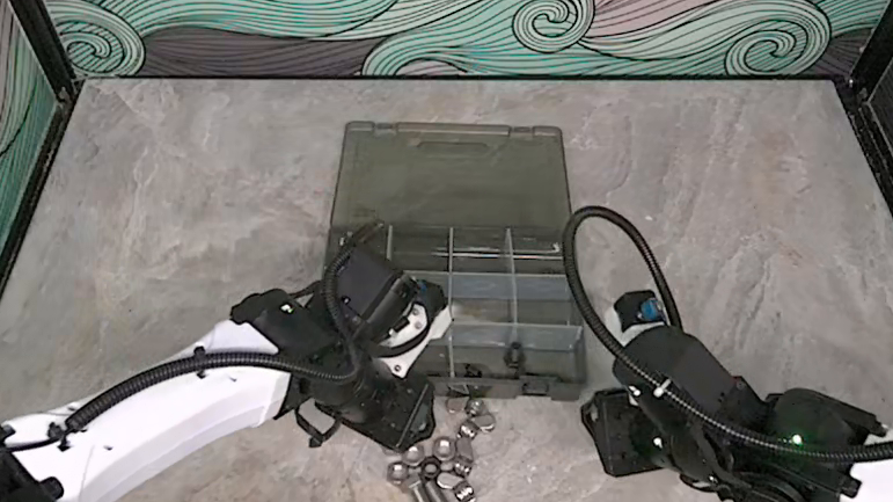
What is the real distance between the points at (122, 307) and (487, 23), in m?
0.616
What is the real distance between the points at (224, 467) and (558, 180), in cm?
53.3
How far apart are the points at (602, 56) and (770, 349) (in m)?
0.485
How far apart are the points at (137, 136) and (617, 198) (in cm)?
66.4
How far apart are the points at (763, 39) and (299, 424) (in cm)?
90.8
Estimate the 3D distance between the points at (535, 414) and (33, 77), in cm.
83.9
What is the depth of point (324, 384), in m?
0.608
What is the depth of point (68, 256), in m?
1.047
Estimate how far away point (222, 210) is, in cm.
108.9
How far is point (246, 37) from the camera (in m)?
1.236
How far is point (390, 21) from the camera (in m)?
1.187
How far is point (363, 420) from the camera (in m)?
0.724
